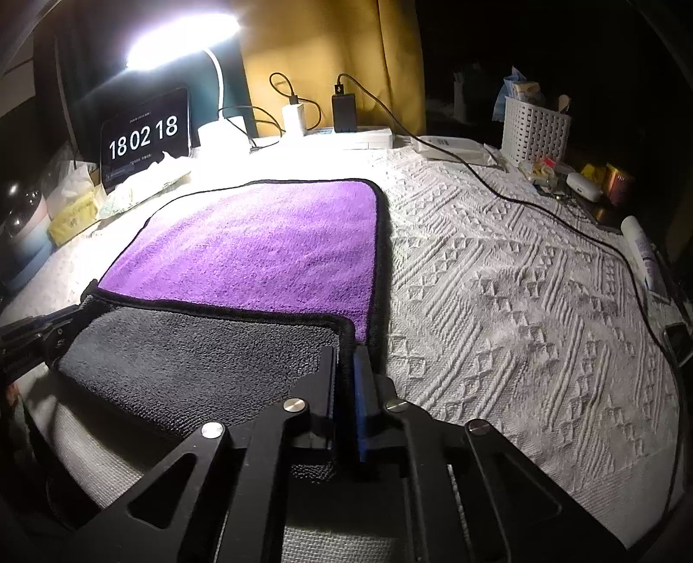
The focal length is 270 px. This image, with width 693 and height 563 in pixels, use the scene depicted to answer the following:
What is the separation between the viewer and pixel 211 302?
0.173m

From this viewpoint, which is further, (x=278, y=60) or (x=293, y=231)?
(x=278, y=60)

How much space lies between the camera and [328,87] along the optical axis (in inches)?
14.72

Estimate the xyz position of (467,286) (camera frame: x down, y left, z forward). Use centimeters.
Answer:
(0.2, -8.7, 17.3)

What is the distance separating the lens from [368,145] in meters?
0.391

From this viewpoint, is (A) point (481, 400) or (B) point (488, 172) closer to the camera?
(A) point (481, 400)

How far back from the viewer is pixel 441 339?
14.7cm

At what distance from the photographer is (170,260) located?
212 mm

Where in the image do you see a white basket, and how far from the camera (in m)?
[534,129], 0.278 m

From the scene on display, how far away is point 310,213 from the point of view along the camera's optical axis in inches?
9.73

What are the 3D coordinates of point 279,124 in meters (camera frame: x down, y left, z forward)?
(-0.310, 0.124, 0.443)

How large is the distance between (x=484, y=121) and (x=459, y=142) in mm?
116

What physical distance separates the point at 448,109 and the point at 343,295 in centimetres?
43.9

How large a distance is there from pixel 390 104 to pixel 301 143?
174 mm

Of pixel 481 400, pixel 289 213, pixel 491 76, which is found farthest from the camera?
pixel 491 76

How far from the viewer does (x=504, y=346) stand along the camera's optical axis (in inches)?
5.36

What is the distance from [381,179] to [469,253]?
0.512 ft

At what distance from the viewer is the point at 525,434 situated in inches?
3.86
